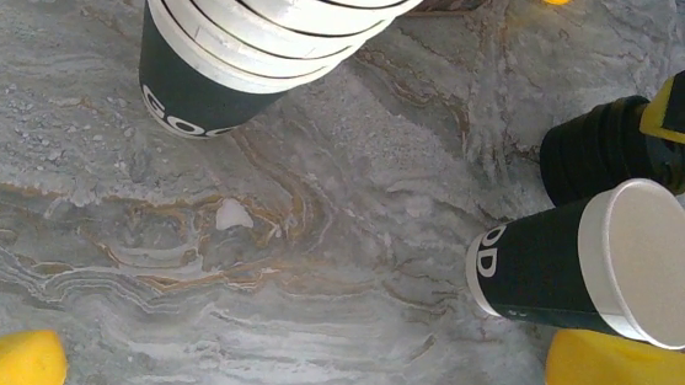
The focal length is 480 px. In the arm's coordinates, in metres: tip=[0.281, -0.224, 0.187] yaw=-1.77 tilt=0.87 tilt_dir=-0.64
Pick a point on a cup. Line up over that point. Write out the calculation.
Cup: at (593, 263)
Going straight down, the gripper lands at: (151, 344)
Error right in the picture ≈ 0.195 m
Error up in the picture ≈ 0.038 m
Picture right, in the arm's axes = (cos(yaw), sin(yaw)) = (cos(-1.77), sin(-1.77)) = (-0.198, -0.980)
Picture up, in the arm's axes = (-sin(yaw), cos(yaw)) = (0.980, -0.198)
Move = error right × picture right + error up × picture up = 0.195 × (-0.198, -0.980) + 0.038 × (0.980, -0.198) = (-0.001, -0.199) m
Target = tip + move = (0.281, -0.224) + (-0.001, -0.199) = (0.280, -0.423) m
Length of the move = √((-0.001)² + (-0.199)²) = 0.199 m
Lined up before moving (within 0.02 m)? 0.199 ≥ 0.02, so no
